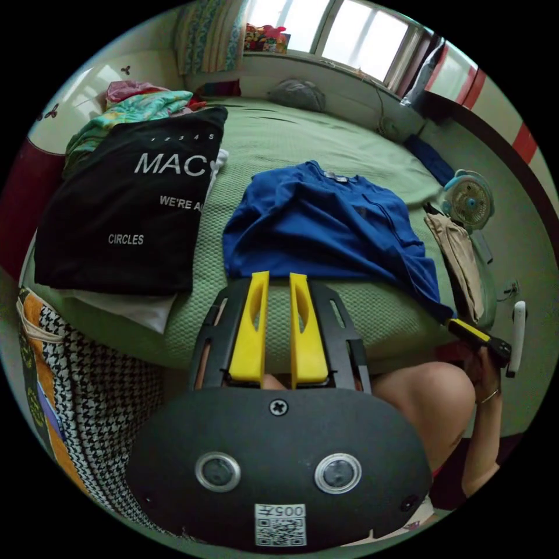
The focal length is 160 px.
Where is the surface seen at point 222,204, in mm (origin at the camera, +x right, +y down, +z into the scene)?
(-118, -158, 288)

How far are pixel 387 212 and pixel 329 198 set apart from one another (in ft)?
0.611

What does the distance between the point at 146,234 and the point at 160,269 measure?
56 millimetres

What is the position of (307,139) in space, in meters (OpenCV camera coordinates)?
(0.100, -0.560, 0.481)

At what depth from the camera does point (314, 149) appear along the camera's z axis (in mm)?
445

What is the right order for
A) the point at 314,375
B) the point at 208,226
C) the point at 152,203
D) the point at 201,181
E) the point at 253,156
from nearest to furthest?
the point at 314,375, the point at 152,203, the point at 201,181, the point at 208,226, the point at 253,156

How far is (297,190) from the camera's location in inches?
11.57

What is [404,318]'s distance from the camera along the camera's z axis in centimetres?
28.1

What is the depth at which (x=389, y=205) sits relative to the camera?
1.203ft

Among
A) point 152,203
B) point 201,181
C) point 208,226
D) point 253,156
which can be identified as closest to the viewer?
point 152,203

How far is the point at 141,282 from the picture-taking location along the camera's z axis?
17.6 cm

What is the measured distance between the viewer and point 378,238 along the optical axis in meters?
0.300

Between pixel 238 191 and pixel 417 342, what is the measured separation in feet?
1.732

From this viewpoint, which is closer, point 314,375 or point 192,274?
point 314,375

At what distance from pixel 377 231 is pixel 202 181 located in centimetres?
37.7

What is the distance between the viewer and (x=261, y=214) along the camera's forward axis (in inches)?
10.61

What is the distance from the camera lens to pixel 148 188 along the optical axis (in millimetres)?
170

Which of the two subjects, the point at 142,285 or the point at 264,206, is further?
the point at 264,206

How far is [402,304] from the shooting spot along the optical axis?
28.9 centimetres

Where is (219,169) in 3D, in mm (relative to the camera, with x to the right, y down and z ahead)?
(-152, -279, 324)

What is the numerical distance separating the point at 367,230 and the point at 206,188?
312 millimetres

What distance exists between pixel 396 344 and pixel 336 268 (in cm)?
20.7

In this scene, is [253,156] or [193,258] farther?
[253,156]
